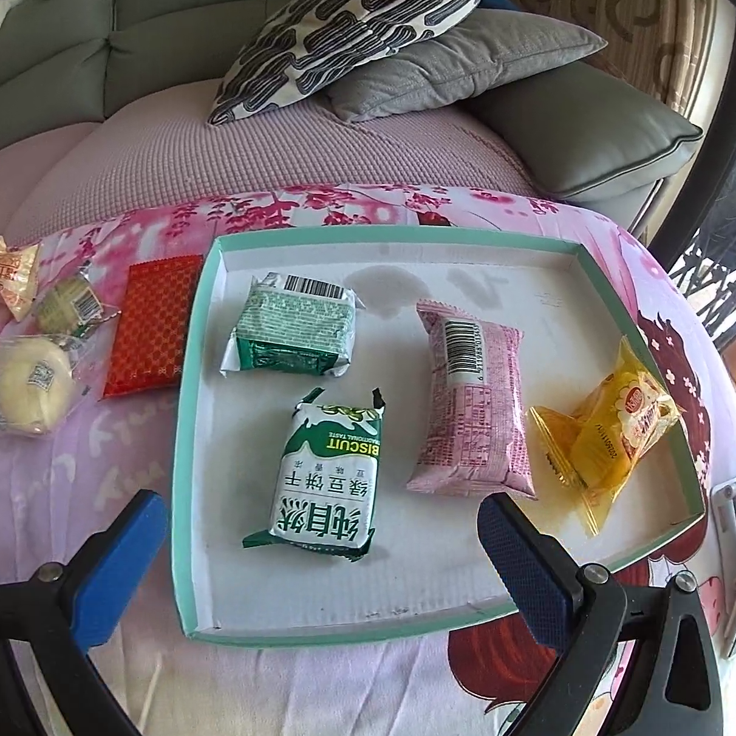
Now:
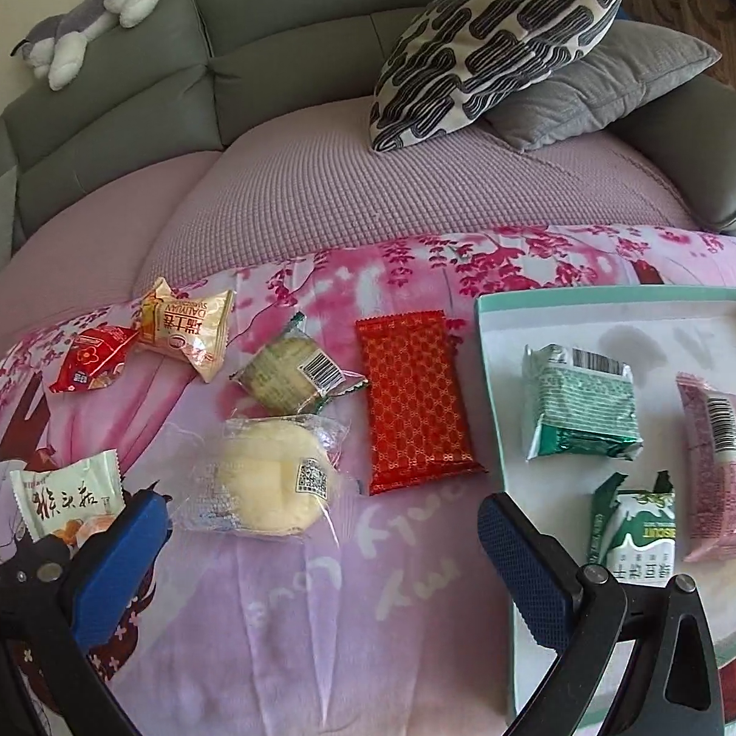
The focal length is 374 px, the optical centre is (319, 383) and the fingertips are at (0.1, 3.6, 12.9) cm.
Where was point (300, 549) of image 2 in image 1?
[50, 448]
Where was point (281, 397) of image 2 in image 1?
[55, 326]
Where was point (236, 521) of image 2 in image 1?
out of view
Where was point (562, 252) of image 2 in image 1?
[338, 204]
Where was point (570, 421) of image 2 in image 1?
[260, 334]
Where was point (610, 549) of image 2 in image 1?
[284, 454]
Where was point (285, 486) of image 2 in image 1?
[26, 382]
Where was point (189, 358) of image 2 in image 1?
[6, 301]
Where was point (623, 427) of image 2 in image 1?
[322, 342]
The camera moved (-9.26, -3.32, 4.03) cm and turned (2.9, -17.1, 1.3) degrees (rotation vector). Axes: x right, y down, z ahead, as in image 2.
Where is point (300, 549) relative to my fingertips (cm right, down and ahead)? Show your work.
Same point in image 1: (50, 448)
Lens distortion: too large to triangulate
Estimated depth ≈ 18.0 cm
Right of the camera ≈ -1.0 cm
Down from the camera ≈ 8.6 cm
Offset = (right, down, depth) − fingertips = (-1.0, 8.6, 18.0) − (0.1, 3.6, 12.9) = (-1.1, 5.0, 5.1) cm
Is that point where the fingertips would close? no
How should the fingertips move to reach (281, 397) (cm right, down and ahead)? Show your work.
Same point in image 1: (55, 326)
Lens distortion: too large to triangulate
Estimated depth ≈ 21.8 cm
Right of the camera = (x − centre x) × depth / focal length = (281 − 319) × 21.8 / 374 = -2.2 cm
Down from the camera = (y − centre y) × depth / focal length = (397 − 383) × 21.8 / 374 = 0.8 cm
Offset = (right, down, depth) − fingertips = (-2.2, 0.8, 21.8) − (0.1, 3.6, 12.9) = (-2.3, -2.8, 8.9) cm
Is that point where the fingertips would close? no
